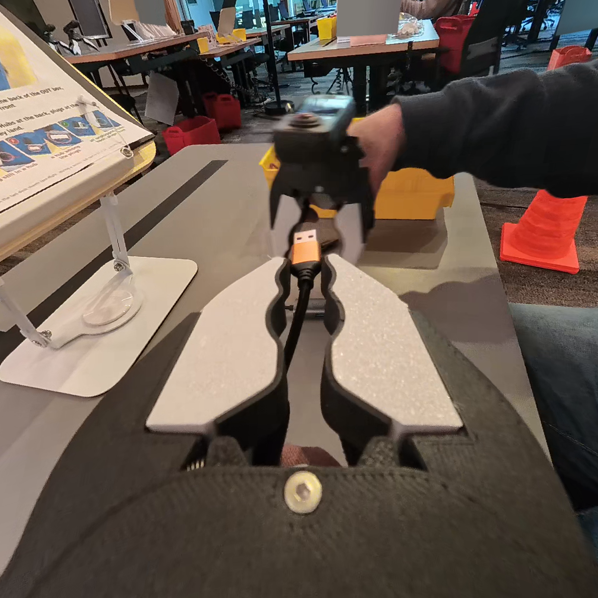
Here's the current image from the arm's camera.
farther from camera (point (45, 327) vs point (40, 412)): Point (45, 327)
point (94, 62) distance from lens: 185.5 cm
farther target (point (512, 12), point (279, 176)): Point (512, 12)
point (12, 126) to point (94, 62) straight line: 230.5 cm
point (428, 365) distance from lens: 7.6 cm
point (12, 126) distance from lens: 28.6 cm
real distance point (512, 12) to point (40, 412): 298.0 cm
